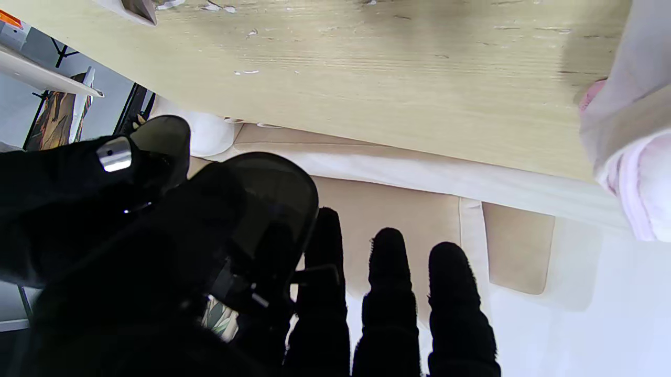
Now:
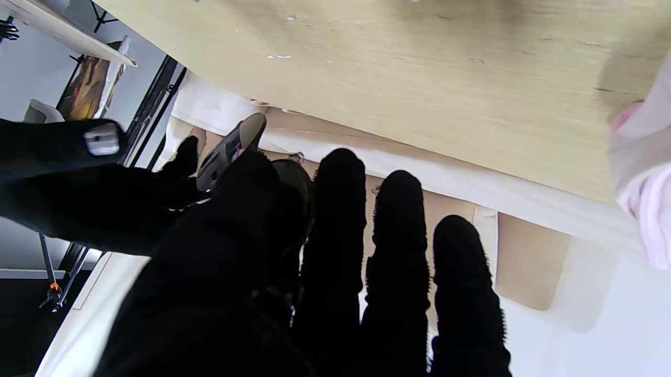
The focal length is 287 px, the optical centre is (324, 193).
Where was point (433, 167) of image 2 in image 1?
[414, 165]
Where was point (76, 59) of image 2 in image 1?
[40, 96]
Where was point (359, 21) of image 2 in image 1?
[321, 29]
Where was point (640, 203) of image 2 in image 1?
[618, 179]
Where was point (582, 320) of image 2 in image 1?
[577, 299]
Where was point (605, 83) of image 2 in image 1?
[567, 65]
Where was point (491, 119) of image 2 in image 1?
[463, 111]
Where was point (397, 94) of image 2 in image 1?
[368, 97]
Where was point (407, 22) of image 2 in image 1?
[368, 25]
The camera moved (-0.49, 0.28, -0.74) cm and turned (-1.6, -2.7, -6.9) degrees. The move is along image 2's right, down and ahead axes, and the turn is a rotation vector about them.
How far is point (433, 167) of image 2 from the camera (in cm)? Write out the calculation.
In image 1: (414, 165)
Lens distortion: small
Corrected for the turn = (414, 165) rotated by (1.6, 2.7, 6.9) degrees = (433, 168)
Shift in y = 168 - 167 = 1 px, too small to triangulate
Depth ≈ 51.3 cm
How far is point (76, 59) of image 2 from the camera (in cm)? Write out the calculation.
In image 1: (40, 96)
Lens distortion: small
Corrected for the turn = (40, 96) rotated by (1.6, 2.7, 6.9) degrees = (76, 60)
Shift in y = 60 - 59 = 1 px, too small to triangulate
Depth ≈ 245.1 cm
